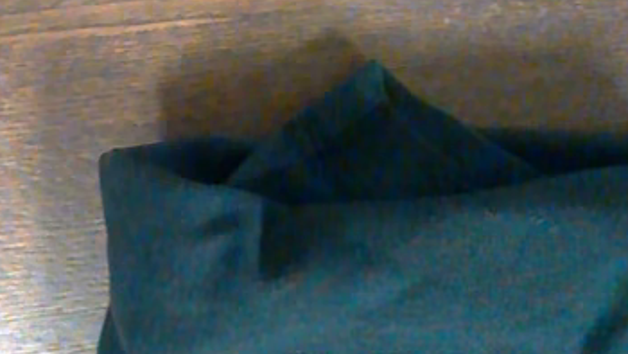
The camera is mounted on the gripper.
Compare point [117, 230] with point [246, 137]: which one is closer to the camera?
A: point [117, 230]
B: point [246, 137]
A

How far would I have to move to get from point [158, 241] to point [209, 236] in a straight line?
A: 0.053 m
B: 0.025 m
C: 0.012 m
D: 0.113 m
C

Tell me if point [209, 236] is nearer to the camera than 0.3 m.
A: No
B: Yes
B

